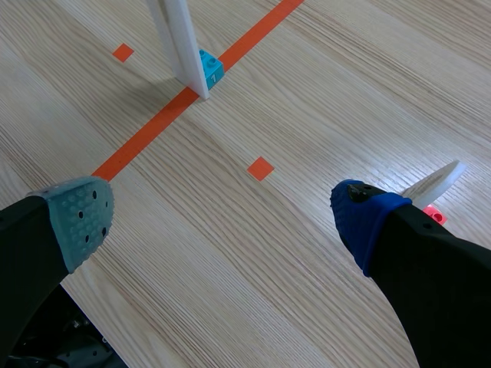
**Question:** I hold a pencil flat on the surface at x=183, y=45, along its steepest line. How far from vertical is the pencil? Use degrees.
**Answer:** ~2 deg.

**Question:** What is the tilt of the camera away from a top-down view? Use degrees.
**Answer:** ~17 deg.

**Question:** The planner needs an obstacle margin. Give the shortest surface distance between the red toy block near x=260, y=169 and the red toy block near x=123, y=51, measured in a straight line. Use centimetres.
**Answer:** ~19.9 centimetres.

